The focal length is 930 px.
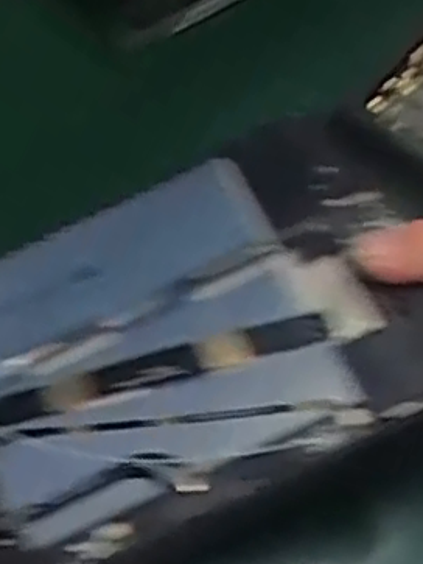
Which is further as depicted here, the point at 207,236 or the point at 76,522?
the point at 207,236

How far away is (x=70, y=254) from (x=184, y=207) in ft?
0.176

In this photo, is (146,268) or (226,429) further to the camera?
(146,268)

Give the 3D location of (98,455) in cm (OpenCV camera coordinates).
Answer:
(-4.2, 6.5, 34.1)

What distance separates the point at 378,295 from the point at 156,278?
0.089m

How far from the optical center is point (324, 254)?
1.205 ft

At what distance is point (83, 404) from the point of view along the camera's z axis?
35.7 cm

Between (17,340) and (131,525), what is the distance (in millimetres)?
94

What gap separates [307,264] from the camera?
36.7 centimetres

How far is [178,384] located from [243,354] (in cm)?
2.7

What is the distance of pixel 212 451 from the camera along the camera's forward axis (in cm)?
33.1

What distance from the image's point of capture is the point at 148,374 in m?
0.356

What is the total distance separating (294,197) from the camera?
384 millimetres

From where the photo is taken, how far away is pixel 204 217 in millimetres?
384

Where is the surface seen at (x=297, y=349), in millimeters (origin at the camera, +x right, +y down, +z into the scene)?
(32, 26, 350)

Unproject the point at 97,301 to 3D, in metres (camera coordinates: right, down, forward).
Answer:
(-0.047, 0.008, 0.378)

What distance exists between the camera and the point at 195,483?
12.95 inches

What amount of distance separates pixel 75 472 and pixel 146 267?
0.090 m

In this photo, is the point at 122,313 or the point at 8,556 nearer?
the point at 8,556

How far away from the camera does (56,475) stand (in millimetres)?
341

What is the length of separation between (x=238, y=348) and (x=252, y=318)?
1.4 centimetres
